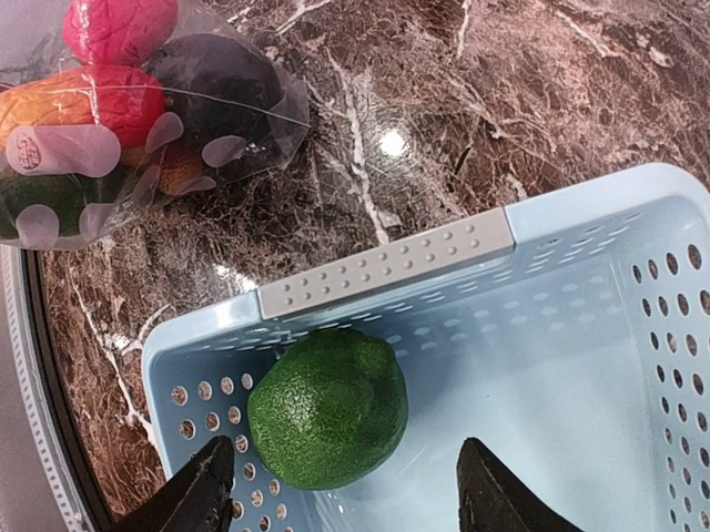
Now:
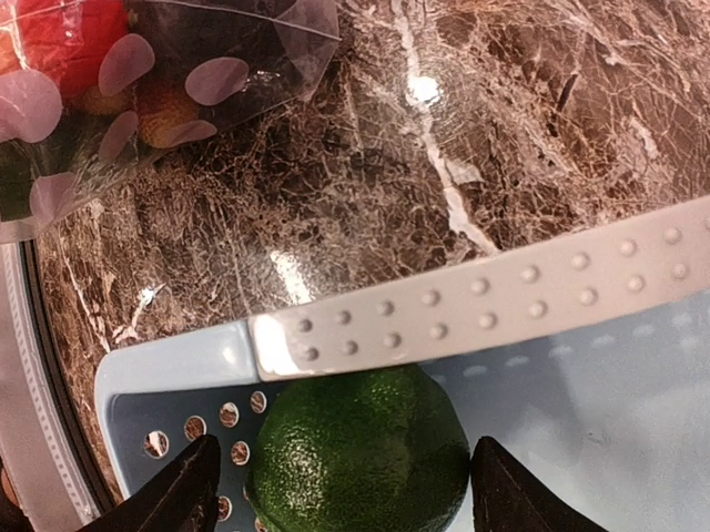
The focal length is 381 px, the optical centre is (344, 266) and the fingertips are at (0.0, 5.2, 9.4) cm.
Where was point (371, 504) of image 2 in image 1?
[342, 421]
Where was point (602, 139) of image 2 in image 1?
[486, 191]
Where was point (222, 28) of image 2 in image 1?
[233, 116]
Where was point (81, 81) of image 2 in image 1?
[134, 141]
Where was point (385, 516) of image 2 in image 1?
[348, 432]
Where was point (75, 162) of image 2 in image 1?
[119, 196]
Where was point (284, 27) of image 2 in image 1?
[273, 117]
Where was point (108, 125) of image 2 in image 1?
[142, 173]
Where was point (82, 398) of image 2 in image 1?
[83, 408]
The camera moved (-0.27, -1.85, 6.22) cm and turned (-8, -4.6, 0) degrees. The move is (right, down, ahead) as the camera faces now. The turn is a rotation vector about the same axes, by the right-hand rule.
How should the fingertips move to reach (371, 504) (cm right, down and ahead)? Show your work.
In image 1: (342, 421)
Lens distortion: too large to triangulate
Depth ≈ 7.4 cm
Right of the camera ≈ 0.6 cm
Down from the camera ≈ 5.3 cm
From the fingertips = (right, down, depth) - fingertips = (0.6, 5.3, 7.4) - (0.0, 5.2, 9.4) = (0.6, 0.1, -2.0) cm
Between the fingers? yes
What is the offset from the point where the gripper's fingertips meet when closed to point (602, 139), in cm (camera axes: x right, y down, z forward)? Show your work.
In image 1: (486, 191)
Lens distortion: too large to triangulate
Depth ≈ 10.3 cm
Right of the camera ≈ 8.7 cm
Down from the camera ≈ -4.3 cm
From the fingertips = (right, down, depth) - fingertips = (8.7, -4.3, 10.3) - (0.0, 5.2, 9.4) = (8.7, -9.5, 0.9) cm
Between the fingers? no
